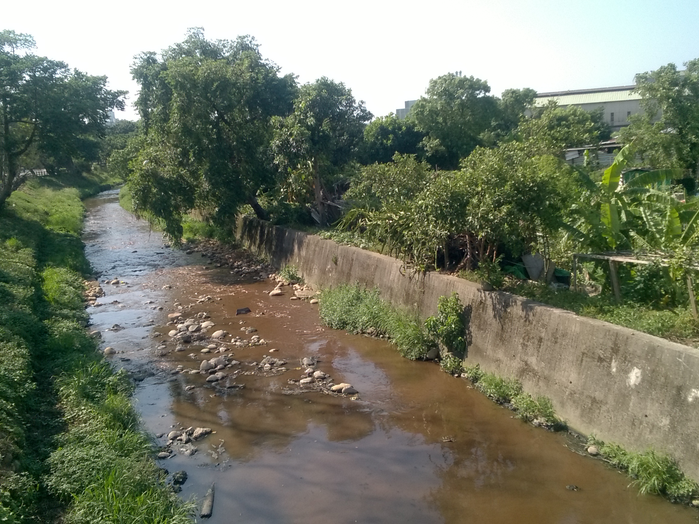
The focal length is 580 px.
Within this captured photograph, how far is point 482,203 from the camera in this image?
9.62 meters

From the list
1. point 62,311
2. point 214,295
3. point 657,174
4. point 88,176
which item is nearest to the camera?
point 657,174

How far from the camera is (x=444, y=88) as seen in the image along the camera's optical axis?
98.0 ft

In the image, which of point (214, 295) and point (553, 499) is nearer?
point (553, 499)

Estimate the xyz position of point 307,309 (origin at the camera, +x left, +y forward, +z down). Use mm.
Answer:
(1112, 15405, 1248)

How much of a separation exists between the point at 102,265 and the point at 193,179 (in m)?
5.14

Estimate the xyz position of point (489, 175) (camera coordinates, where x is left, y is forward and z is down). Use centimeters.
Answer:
(-231, 965, -143)

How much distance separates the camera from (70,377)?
9.11 meters

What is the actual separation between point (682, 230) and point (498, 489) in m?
5.37

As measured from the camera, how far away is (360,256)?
1464cm

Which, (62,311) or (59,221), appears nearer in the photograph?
(62,311)

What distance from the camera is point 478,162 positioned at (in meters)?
10.6

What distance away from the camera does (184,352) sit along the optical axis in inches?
476

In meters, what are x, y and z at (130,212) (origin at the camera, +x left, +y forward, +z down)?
(13.57, 35.87, -3.07)

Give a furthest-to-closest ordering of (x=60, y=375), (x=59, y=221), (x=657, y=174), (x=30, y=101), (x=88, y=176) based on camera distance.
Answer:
(x=88, y=176), (x=59, y=221), (x=30, y=101), (x=657, y=174), (x=60, y=375)

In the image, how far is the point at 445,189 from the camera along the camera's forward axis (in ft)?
33.3

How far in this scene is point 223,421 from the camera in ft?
29.5

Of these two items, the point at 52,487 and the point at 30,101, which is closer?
the point at 52,487

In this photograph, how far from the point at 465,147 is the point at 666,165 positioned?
28.8ft

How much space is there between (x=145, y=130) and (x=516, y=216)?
22.6 m

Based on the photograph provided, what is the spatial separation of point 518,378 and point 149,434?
18.4 feet

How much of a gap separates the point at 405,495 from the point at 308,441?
184 centimetres

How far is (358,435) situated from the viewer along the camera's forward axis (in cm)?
851
